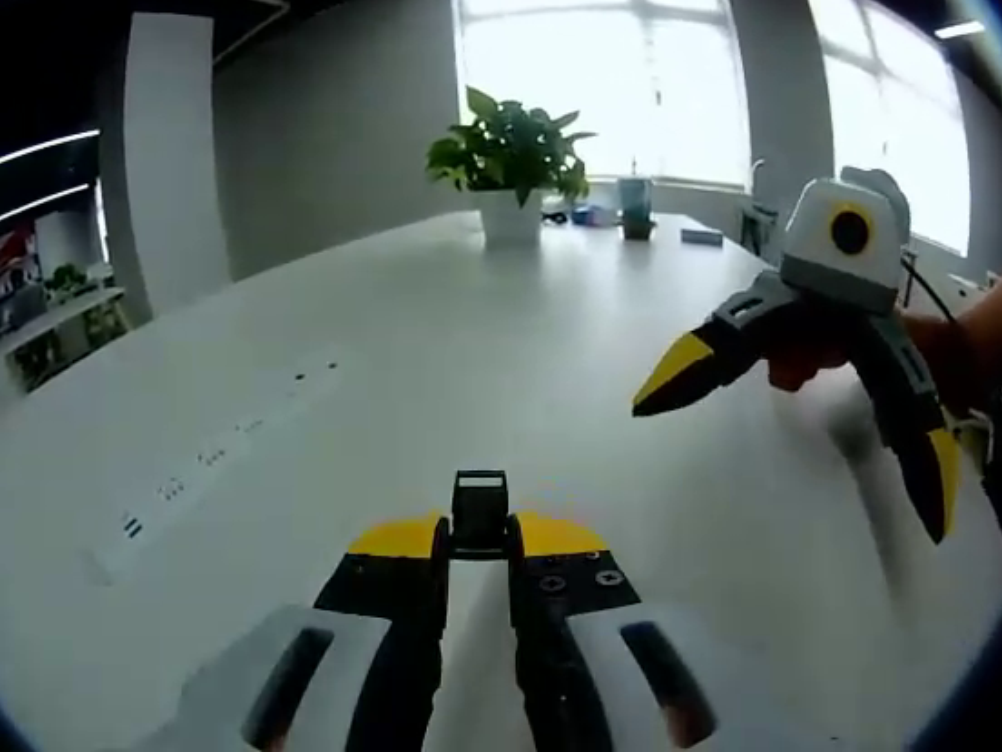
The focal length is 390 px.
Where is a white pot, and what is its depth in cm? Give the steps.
Location: (509, 224)
Opposite edges: (483, 219), (540, 219)
Size in pixels = 540 - 483 = 57 px
True size ≈ 12.6 cm
Distance = focal length × true size / size in pixels = 390 × 12.6 / 57 = 86.2 cm
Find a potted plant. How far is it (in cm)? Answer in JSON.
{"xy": [512, 153], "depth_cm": 71.8}
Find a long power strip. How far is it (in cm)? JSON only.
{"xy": [291, 389], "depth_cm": 31.1}
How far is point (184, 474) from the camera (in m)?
0.203
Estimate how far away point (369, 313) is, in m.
0.478
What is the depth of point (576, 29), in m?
1.688
